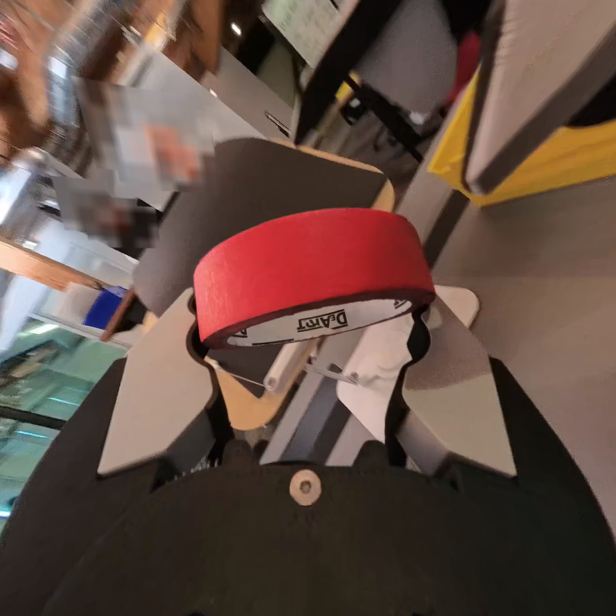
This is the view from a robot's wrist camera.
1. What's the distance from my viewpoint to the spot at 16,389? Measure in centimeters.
Looks like 372.6 cm.
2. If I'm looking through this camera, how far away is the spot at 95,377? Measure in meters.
Looks like 4.339 m.
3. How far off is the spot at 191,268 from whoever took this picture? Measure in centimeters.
36.2 cm, roughly.
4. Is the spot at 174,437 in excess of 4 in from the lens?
no
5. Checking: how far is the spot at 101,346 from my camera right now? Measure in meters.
The camera is 4.188 m from the spot at 101,346.
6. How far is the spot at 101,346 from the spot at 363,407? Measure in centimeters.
Roughly 514.6 cm in a straight line.
